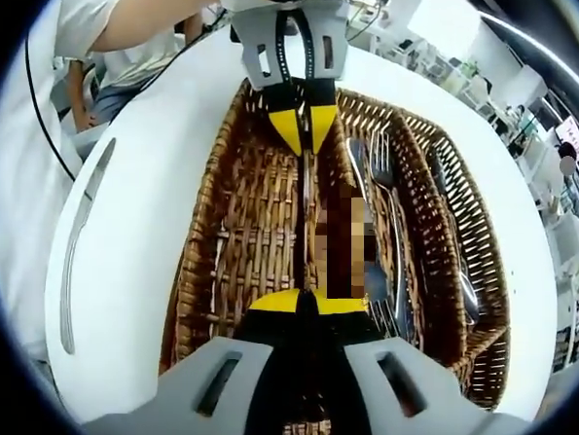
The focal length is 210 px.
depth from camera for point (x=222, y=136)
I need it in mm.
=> Depth: 123 mm.
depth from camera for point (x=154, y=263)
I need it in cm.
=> Estimated at 12.4 cm.
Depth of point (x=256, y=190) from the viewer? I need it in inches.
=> 6.2 in from the camera.
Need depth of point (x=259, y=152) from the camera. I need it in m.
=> About 0.173 m.
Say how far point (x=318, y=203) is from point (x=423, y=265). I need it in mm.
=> It's about 105 mm.
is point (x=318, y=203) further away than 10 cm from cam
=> yes
